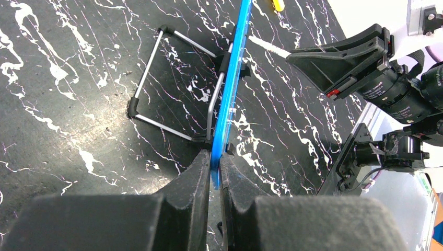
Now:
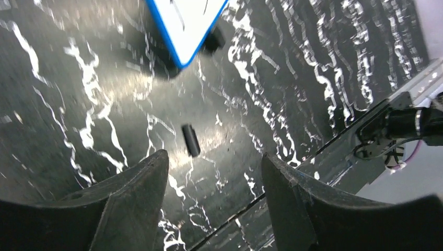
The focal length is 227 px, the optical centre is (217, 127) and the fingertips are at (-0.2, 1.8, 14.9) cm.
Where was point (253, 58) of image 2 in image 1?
[254, 146]
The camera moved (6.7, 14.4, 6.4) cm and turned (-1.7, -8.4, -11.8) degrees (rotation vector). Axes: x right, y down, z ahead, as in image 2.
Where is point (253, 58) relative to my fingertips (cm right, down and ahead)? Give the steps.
In image 1: (254, 146)
Lens distortion: small
Without the rotation = (254, 146) rotated by (1.7, 8.4, 11.8) degrees = (285, 151)
Shift in y = 151 − 58 = 93 px
Pixels from centre = 151 − 127 = 24 px
Depth = (focal length × move down − pixels from centre × move ahead) ÷ shift = (227 × 14.4 − 24 × 6.4) ÷ 93 = (3268.8 − 153.6) ÷ 93 = 3115.2 ÷ 93 = 33.5 cm
Right of the camera = (x − centre x) × depth ÷ focal length = (253 − 217) × 33.5 ÷ 227 = 5.3 cm
Down from the camera = (y − centre y) × depth ÷ focal length = (58 − 127) × 33.5 ÷ 227 = -10.2 cm
From the fingertips = (right, down, depth) − fingertips = (5.3, -10.2, 33.5) − (-0.2, 1.8, 14.9) = (5.5, -12.0, 18.6) cm
Between the fingers? no
